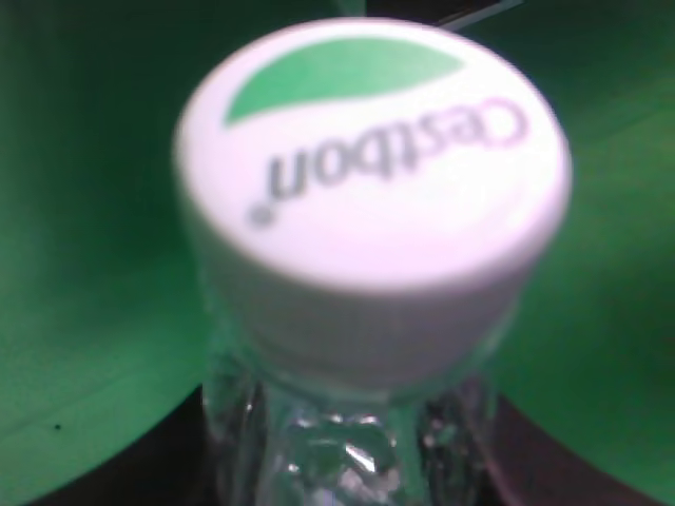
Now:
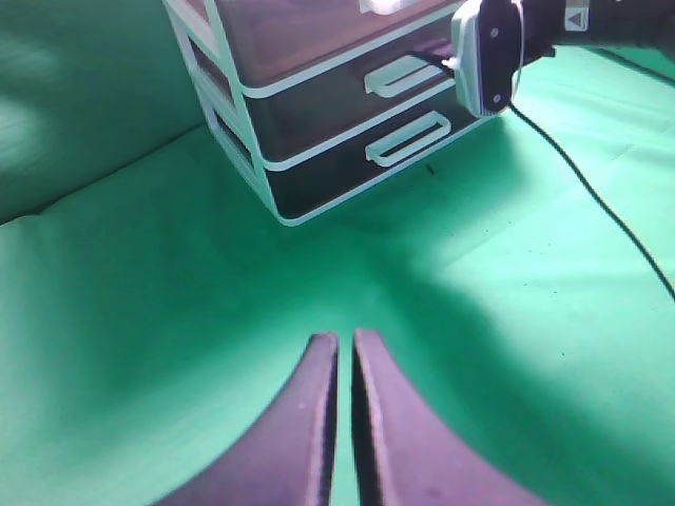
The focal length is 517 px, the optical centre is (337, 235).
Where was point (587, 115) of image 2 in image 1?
out of view
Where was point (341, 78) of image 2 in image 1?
out of view
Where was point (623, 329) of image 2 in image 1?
out of view
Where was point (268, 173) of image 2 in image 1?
out of view
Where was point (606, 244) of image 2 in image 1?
out of view
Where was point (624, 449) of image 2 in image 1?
out of view
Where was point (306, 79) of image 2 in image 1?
out of view
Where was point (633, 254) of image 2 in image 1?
out of view
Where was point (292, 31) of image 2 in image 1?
out of view
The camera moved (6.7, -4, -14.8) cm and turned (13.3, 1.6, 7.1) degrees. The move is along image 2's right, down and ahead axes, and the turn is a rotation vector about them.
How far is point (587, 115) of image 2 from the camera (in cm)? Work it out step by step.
Same point in image 1: out of view, so can't triangulate
Depth ≈ 68.8 cm
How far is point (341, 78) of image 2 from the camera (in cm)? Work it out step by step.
Same point in image 1: out of view, so can't triangulate
Depth ≈ 51.7 cm
